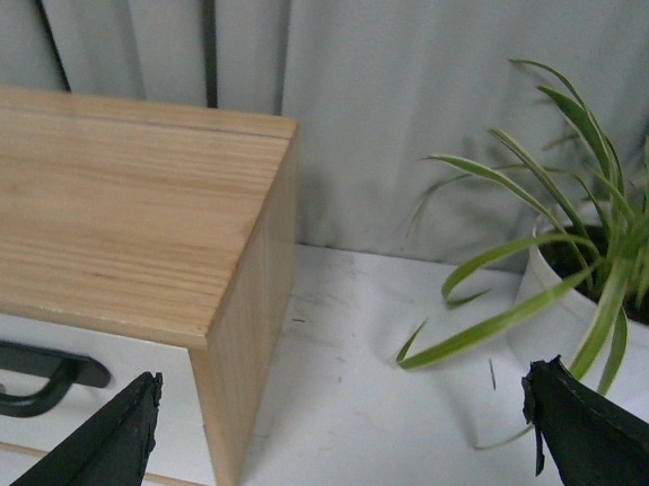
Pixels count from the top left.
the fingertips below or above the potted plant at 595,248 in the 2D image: below
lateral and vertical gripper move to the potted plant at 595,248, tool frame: right 10 inches and down 4 inches
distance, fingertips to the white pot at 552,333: 14 inches
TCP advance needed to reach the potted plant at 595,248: 11 inches
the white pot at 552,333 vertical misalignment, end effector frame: down 7 inches
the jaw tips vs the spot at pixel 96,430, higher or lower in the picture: higher
